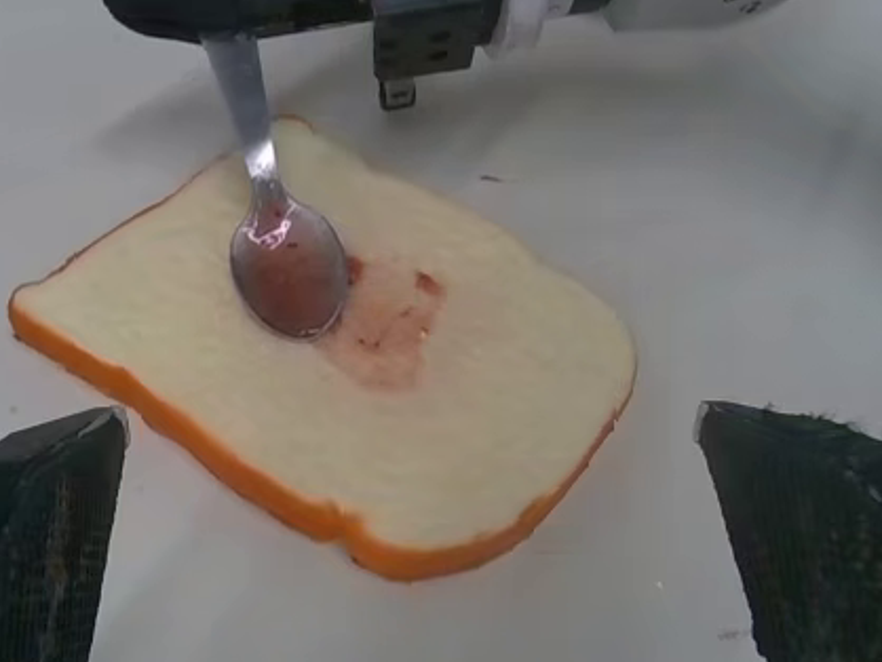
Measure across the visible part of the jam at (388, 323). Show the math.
Actual span ≈ 2.4 cm
Endpoints: (347, 308), (428, 339)
Apparent span = √((428 - 347)² + (339 - 308)²) = 87 px
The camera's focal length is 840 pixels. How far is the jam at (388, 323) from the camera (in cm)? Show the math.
Distance = focal length · actual span / apparent span = 840 · 2.4 / 87 = 23.2 cm
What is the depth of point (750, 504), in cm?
8.9
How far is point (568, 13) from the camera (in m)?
0.235
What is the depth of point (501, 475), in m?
0.198
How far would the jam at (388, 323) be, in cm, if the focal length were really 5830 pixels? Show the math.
Distance = focal length · actual span / apparent span = 5830 · 2.4 / 87 = 160.8 cm
